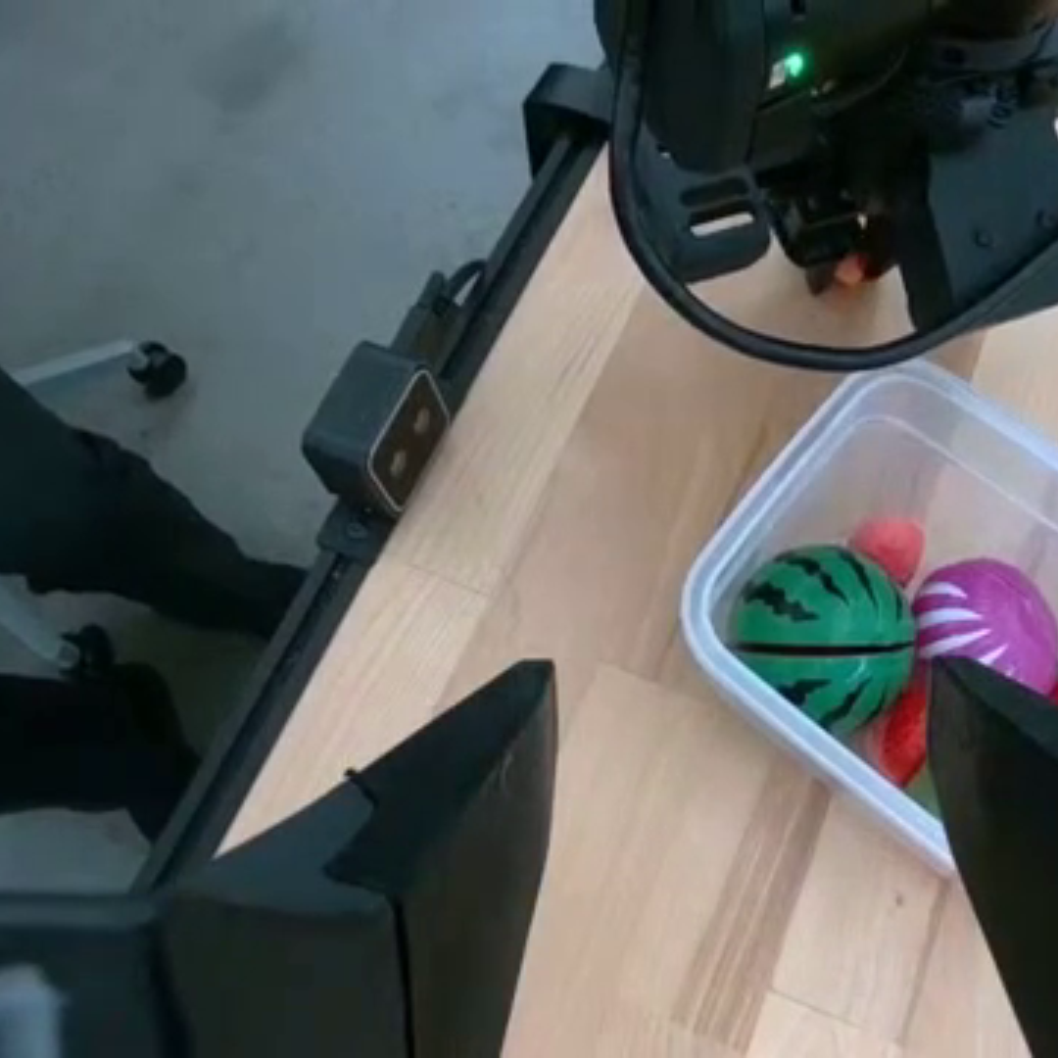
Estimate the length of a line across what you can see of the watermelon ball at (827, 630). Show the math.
Real span ≈ 5.6 cm
Opposite edges: (764, 567), (895, 698)
Apparent span = √((895 − 764)² + (698 − 567)²) = 185 px
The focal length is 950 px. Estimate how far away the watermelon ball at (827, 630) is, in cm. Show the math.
Distance from the camera = focal length × real span ÷ apparent span = 950 × 5.6 ÷ 185 = 28.8 cm
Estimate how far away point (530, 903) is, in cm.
9.2
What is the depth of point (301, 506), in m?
1.162
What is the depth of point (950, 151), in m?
0.269
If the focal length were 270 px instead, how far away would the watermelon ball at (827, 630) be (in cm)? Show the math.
Distance from the camera = focal length × real span ÷ apparent span = 270 × 5.6 ÷ 185 = 8.2 cm
